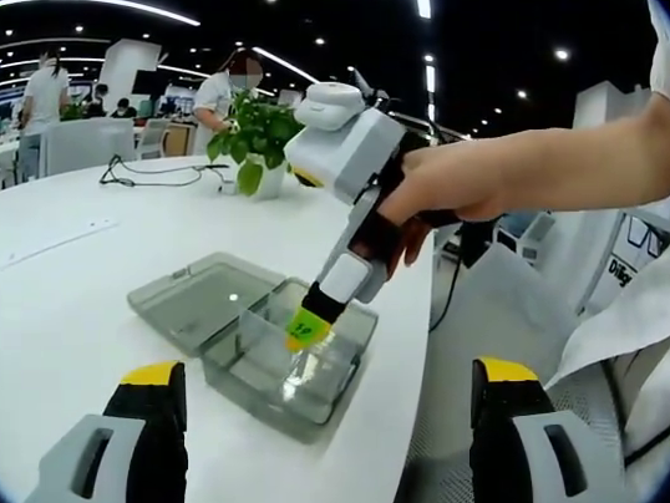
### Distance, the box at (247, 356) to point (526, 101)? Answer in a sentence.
The box at (247, 356) and point (526, 101) are 5224 mm apart.

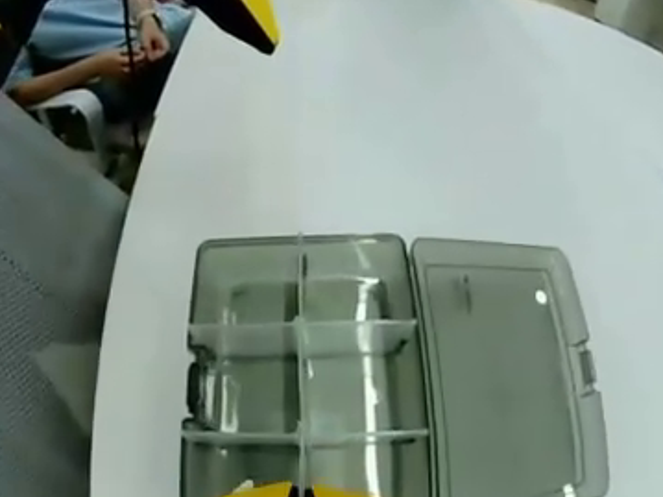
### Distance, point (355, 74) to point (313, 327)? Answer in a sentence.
Point (355, 74) and point (313, 327) are 285 mm apart.

